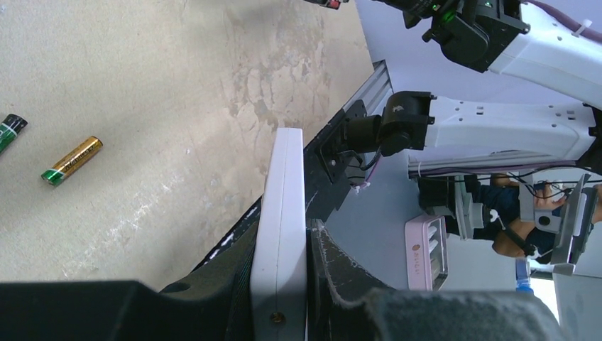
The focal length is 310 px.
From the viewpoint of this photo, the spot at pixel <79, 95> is 224 mm away.
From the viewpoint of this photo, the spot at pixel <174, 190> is 283 mm away.
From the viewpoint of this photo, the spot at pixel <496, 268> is 2627 mm away.
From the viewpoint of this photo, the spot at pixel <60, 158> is 213 mm away.
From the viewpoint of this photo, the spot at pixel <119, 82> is 248 mm away.
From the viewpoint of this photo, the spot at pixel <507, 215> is 1303 mm away.
